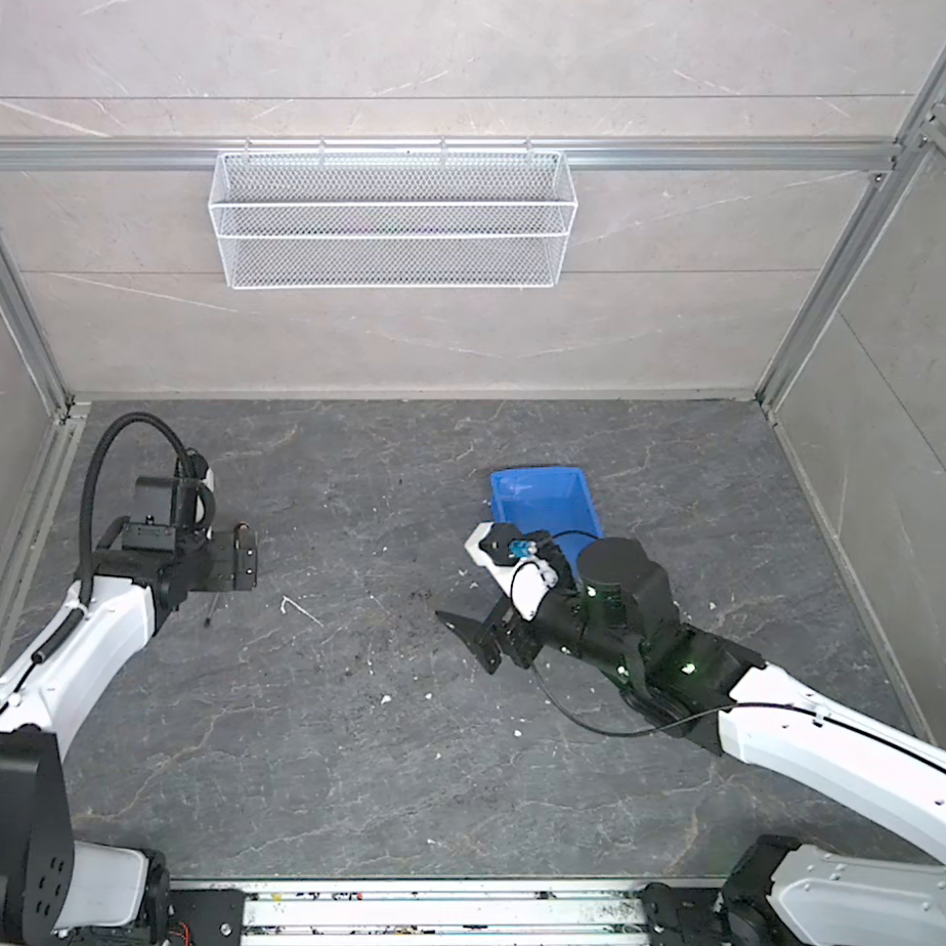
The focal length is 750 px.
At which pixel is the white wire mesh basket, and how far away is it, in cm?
(442, 229), 90.1 cm
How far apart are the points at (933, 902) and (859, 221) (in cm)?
84.4
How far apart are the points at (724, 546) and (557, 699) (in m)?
0.354
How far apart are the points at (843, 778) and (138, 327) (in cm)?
104.8
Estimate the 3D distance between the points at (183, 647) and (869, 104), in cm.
108.8
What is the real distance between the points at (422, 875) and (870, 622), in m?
0.714
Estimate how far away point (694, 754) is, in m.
0.870
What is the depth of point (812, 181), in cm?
98.6
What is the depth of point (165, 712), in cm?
89.9
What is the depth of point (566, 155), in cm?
91.8
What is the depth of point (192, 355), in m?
1.209
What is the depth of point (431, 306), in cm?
114.2
